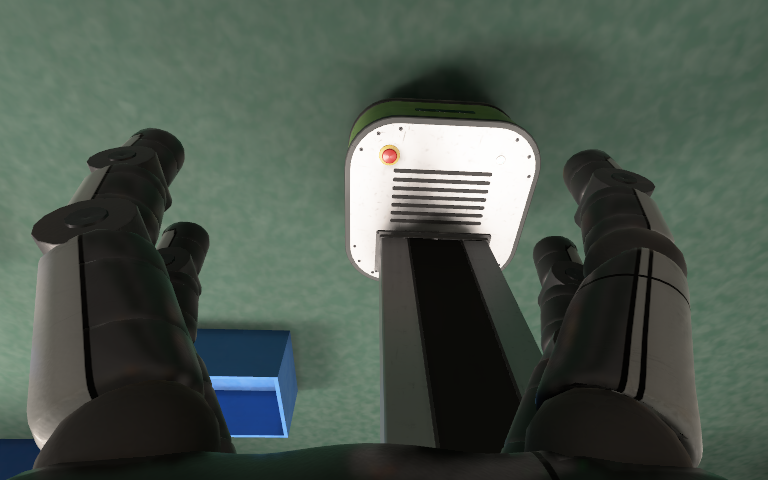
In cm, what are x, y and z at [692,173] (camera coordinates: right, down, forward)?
(96.3, -20.8, 110.7)

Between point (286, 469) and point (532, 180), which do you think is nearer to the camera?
point (286, 469)

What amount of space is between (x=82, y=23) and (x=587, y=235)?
1.218 meters

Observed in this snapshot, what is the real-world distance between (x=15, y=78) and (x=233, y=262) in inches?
29.03

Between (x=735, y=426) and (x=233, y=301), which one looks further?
(x=735, y=426)

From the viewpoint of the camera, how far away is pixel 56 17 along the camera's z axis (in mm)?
854

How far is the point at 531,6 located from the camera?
0.861 meters

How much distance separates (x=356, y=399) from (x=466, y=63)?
1.503 meters

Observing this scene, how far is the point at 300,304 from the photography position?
1373 mm

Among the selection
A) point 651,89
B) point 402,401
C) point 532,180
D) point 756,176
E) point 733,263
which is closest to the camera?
point 402,401

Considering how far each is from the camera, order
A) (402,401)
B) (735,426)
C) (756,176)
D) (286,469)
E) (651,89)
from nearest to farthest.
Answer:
(286,469) < (402,401) < (651,89) < (756,176) < (735,426)

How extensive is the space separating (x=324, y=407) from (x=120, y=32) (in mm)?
1634

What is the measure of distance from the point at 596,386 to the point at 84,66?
4.153 ft

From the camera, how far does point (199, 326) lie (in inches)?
56.16

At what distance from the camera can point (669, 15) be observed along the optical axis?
87.6cm

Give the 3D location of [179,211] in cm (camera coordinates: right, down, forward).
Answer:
(-66.0, -9.2, 114.4)

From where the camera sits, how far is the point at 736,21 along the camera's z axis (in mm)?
886

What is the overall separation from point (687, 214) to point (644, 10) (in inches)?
27.02

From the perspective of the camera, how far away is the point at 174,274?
0.373 ft

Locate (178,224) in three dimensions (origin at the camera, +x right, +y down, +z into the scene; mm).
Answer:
(-79, -6, 137)

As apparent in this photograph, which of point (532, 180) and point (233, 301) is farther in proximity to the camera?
point (233, 301)

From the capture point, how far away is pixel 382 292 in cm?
72.1

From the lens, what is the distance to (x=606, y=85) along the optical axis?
962 millimetres
